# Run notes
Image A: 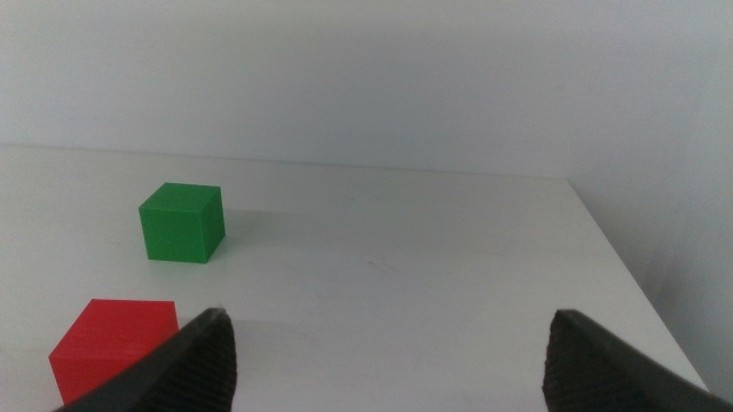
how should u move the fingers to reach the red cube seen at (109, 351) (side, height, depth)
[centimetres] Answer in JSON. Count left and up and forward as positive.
{"left_cm": 13.9, "up_cm": -9.1, "forward_cm": 12.6}

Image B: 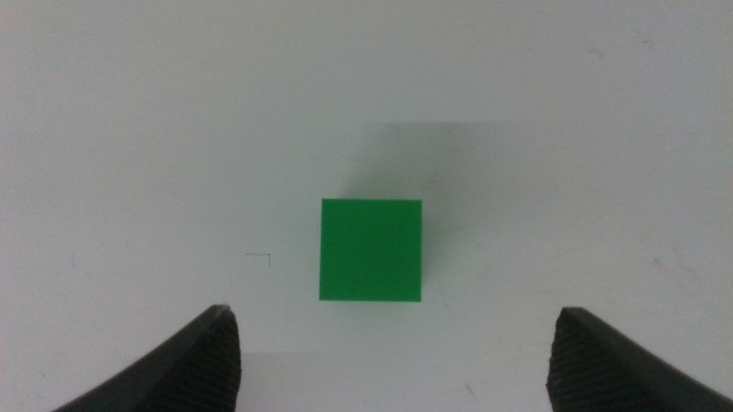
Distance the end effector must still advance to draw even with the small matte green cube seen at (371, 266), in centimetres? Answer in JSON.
{"value_cm": 12.2}

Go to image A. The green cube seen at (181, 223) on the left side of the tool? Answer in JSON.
{"value": true}

